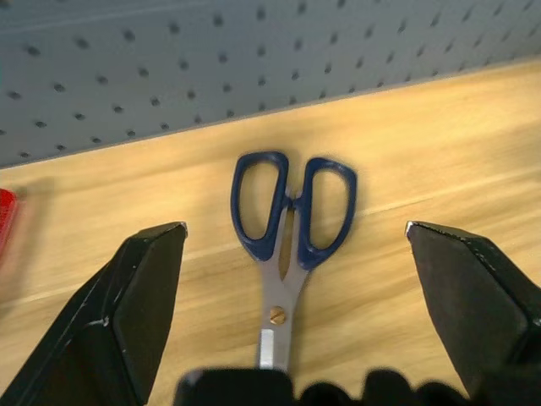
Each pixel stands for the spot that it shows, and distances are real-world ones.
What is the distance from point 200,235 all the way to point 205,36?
4.58 inches

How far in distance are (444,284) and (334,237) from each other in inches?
4.79

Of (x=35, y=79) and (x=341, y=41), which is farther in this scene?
(x=341, y=41)

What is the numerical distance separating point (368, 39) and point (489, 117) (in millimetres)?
116

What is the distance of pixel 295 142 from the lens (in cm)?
24.0

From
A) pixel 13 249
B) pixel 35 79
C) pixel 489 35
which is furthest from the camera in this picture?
pixel 489 35

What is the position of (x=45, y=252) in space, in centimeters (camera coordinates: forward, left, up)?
(20.6, 14.1, -3.0)

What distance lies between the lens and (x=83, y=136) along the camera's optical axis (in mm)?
223

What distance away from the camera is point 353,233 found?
0.685 ft

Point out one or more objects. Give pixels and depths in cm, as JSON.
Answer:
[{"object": "scissors", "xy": [291, 223], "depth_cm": 21.3}]

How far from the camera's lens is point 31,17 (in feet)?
0.502

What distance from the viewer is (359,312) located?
18.7cm

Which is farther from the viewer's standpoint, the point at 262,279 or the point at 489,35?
the point at 489,35

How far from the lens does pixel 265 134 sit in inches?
9.55

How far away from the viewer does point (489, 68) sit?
270 mm

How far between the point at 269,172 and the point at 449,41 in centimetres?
16.1

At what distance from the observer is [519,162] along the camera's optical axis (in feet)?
0.759

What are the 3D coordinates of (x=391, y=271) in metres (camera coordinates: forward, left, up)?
(0.198, -0.073, -0.040)
